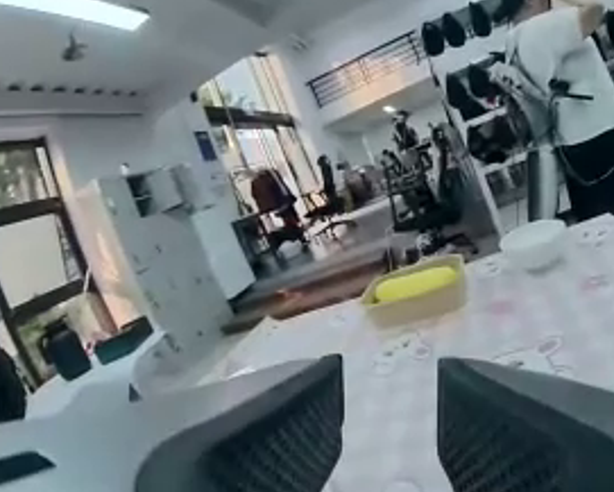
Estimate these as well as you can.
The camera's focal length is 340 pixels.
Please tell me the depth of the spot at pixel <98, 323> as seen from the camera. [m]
3.38 metres
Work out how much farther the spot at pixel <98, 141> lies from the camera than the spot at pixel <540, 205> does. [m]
2.12 metres
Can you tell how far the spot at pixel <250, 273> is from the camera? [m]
4.39 metres
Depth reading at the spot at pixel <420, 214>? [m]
2.66 metres
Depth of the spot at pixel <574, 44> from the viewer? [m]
0.97 metres
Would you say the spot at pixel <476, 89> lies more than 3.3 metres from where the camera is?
no
